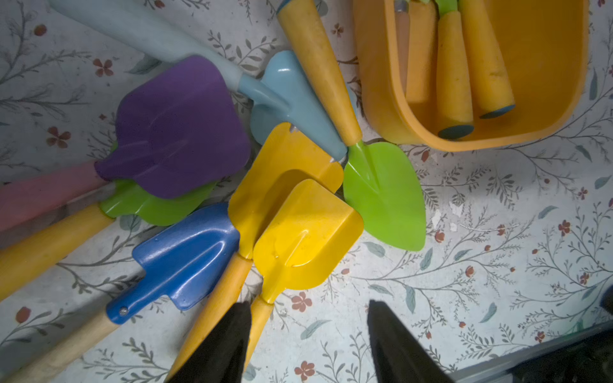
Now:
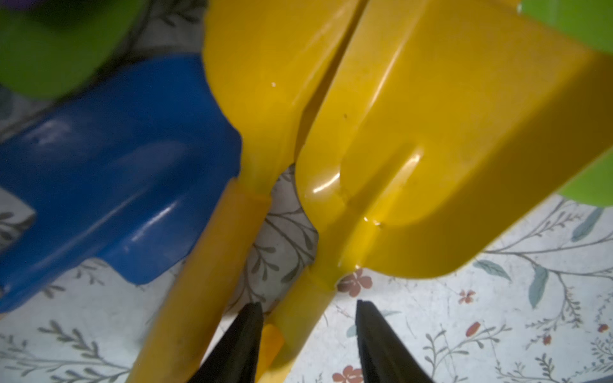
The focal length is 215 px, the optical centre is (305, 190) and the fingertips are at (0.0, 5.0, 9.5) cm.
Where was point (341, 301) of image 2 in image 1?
[295, 315]
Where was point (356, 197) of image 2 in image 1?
[281, 255]
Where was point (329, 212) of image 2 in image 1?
[268, 264]
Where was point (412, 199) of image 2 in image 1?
[305, 253]
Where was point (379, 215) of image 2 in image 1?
[291, 262]
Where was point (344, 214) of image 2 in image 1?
[276, 263]
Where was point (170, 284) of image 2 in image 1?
[198, 310]
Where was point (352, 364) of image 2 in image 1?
[306, 359]
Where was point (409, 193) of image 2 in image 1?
[304, 251]
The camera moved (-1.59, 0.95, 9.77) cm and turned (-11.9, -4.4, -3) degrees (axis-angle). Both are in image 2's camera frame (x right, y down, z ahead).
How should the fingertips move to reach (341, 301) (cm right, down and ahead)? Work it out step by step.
In image 1: (295, 315)
Lens distortion: small, but non-square pixels can throw off triangulation
Depth by eye: about 10.7 cm
Right of the camera: about 1.8 cm
Down from the camera: about 5.2 cm
Offset = (right, down, depth) - fingertips = (1.8, 5.2, 10.7) - (0.0, 5.0, 9.5) = (1.8, 0.2, 1.2) cm
Between the fingers? maybe
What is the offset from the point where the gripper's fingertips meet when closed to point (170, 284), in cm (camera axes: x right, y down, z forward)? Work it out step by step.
In image 1: (198, 310)
Lens distortion: small
Without the rotation = (198, 310) rotated by (11.9, 4.4, 3) degrees = (221, 249)
Parallax in x = 221 - 170 = 51 px
Pixels from centre = 221 - 305 = -84 px
Depth = (focal length * move right - pixels from centre * move ahead) / parallax = (215 * (-1.59) - (-84) * 9.77) / 51 = (-341.85 - (-820.68)) / 51 = 478.83 / 51 = 9.4 cm
Right of the camera: about -5.9 cm
Down from the camera: about 3.8 cm
Offset = (right, down, depth) - fingertips = (-5.9, 3.8, 9.4) - (0.0, 5.0, 9.5) = (-5.9, -1.2, -0.1) cm
Between the fingers? no
